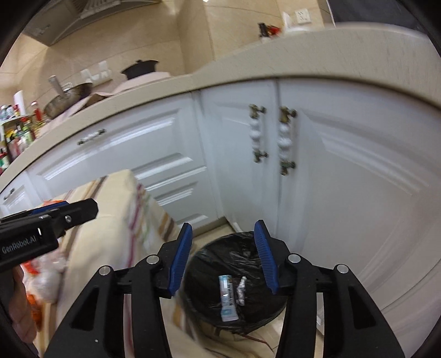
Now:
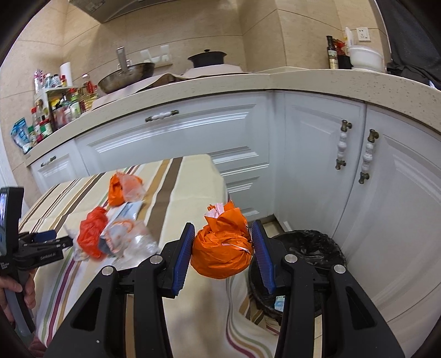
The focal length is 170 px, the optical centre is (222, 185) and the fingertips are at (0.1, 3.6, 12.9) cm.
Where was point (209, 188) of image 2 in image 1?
[112, 207]
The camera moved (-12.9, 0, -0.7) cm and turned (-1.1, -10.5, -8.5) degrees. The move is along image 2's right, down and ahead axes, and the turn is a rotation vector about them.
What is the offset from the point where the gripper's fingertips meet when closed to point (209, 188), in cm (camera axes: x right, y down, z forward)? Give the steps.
Match in image 1: (112, 207)
Lens distortion: too large to triangulate
Depth ≈ 30.9 cm
Right of the camera = (x - centre x) * depth / focal length = (209 - 222) * 30.9 / 170 = -2.4 cm
Down from the camera = (y - centre y) * depth / focal length = (188 - 185) * 30.9 / 170 = 0.5 cm
From the fingertips = (right, down, depth) - fingertips = (-2.4, 0.5, 30.9) - (0.1, 3.6, 12.9) = (-2.5, -3.1, 18.0) cm
If I closed now, would that point be between the fingertips? no
